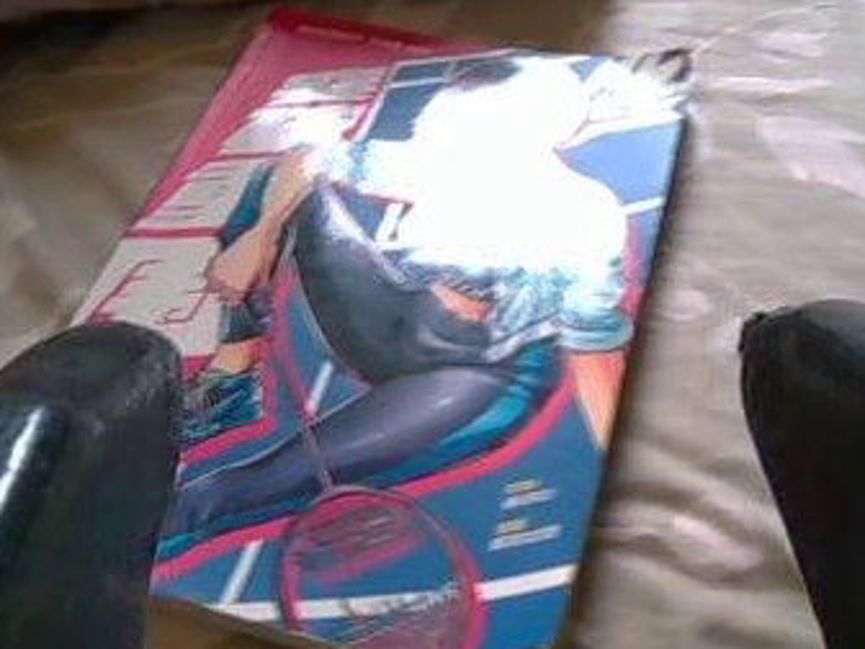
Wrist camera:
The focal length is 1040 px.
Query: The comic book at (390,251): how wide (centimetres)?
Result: 14.7 centimetres
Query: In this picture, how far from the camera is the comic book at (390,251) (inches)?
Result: 11.5 inches
